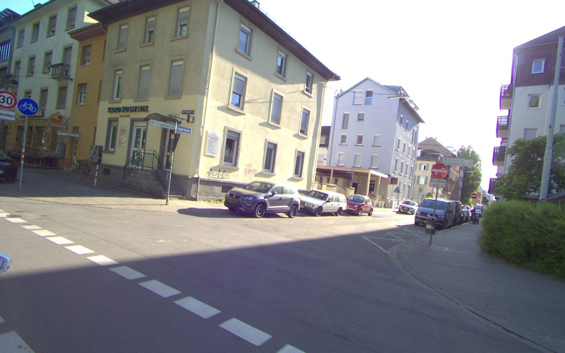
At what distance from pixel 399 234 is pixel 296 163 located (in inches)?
357

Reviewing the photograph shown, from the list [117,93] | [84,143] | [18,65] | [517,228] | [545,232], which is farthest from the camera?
[18,65]

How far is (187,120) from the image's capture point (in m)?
14.2

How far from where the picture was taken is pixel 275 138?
18544mm

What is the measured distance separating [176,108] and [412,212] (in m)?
28.8

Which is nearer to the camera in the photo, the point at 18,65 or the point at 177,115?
the point at 177,115

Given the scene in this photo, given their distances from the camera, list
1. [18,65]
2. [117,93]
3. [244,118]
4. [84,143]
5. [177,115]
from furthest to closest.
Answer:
[18,65]
[84,143]
[117,93]
[244,118]
[177,115]

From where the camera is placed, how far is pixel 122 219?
812 cm

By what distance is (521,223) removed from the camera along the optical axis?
8.02 meters

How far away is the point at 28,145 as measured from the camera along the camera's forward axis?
26.3 m

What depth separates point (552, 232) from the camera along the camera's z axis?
7.32 meters

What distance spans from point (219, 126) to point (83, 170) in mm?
12061

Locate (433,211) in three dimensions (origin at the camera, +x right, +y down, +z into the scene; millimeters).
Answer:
(9898, 1738, 19191)

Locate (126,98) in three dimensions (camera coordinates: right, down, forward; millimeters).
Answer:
(-9092, -4820, 16839)

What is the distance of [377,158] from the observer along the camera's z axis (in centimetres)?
3880

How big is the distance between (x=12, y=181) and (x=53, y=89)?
15.7 metres

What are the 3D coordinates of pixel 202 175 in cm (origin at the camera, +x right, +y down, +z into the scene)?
(-405, -43, 1438)

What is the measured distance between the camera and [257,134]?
678 inches

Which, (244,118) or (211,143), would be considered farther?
(244,118)

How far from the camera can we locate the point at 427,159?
204ft

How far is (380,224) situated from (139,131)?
50.0ft

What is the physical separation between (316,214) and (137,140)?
1126cm
